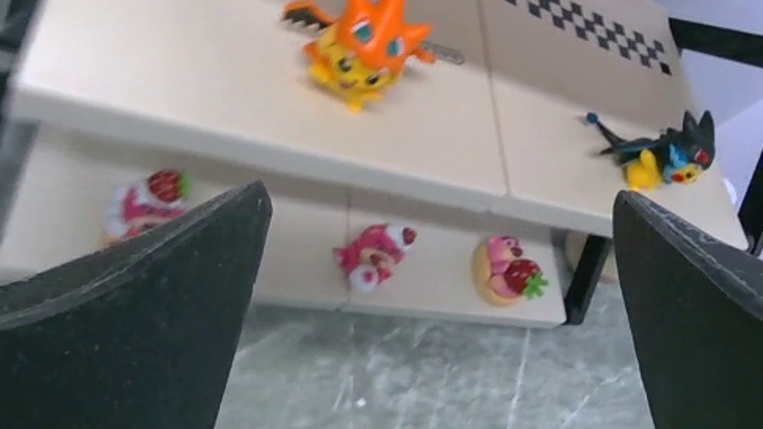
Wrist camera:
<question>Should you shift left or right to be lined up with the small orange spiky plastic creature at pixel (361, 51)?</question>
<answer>From what I can see, left.</answer>
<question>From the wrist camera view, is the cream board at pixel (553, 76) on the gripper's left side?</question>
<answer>no</answer>
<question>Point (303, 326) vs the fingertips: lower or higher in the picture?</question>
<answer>Point (303, 326) is lower in the picture.</answer>
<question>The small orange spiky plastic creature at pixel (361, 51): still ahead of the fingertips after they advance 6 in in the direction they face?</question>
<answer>no</answer>
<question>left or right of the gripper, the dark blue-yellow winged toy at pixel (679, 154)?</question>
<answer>That's right.</answer>
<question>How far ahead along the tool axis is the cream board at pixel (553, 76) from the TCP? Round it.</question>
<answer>Estimated 0.22 m.</answer>
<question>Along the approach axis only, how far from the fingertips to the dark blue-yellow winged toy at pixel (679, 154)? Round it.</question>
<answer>I'd say 0.14 m.</answer>
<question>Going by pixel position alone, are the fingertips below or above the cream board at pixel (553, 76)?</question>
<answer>In the image, the fingertips are below the cream board at pixel (553, 76).</answer>
